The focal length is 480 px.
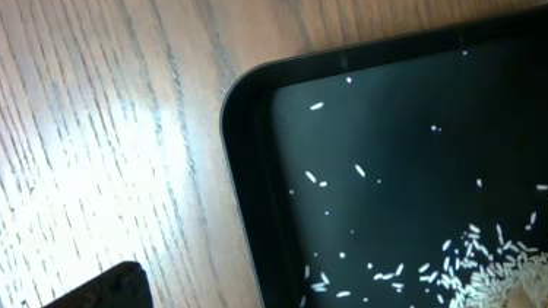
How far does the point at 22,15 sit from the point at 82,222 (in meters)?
0.10

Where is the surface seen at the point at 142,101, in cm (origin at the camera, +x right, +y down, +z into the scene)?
(-6.3, -2.6, 24.5)

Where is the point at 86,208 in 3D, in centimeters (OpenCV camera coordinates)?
(-9.1, 2.6, 25.5)

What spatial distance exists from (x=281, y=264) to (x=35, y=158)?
13.1cm

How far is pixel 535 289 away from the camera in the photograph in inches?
9.32

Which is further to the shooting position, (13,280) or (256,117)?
(13,280)

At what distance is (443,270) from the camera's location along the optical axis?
0.788 feet

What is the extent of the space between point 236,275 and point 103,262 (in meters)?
0.07

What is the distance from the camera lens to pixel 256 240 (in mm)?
221

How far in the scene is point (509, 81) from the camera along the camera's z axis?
0.739 ft

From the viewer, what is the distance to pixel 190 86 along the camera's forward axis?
24.3 cm

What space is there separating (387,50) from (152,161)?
0.13 metres

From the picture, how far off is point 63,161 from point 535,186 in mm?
239

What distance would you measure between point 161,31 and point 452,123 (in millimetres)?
152

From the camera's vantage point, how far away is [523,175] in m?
0.23

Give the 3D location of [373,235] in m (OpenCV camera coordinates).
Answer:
(0.051, 0.042, 0.241)

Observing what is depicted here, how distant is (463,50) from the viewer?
8.86 inches

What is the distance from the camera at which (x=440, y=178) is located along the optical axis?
234mm

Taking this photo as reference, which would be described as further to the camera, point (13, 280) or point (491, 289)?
point (13, 280)

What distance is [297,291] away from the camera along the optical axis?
24.8 cm
